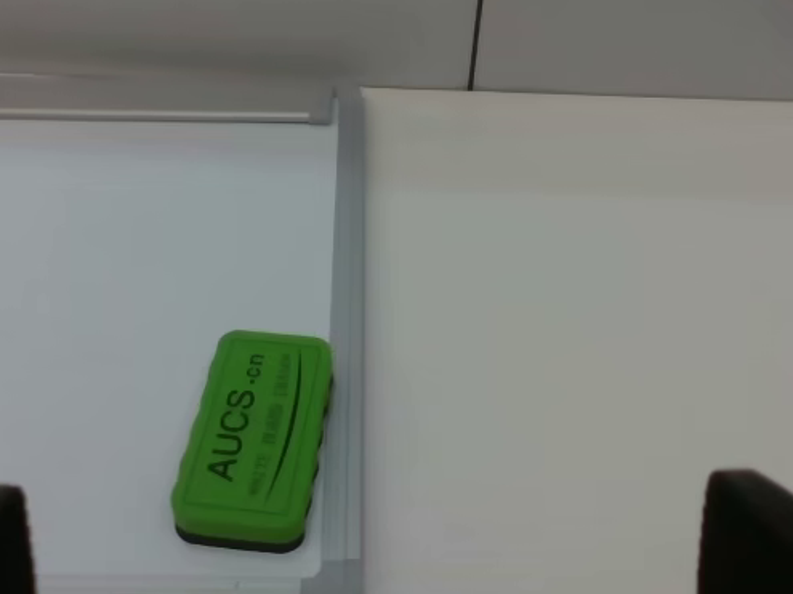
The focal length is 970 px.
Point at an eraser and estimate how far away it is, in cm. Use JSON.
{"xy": [252, 439], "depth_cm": 43.9}
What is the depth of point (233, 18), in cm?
66.8
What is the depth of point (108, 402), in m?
0.482
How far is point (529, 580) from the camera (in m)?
0.417
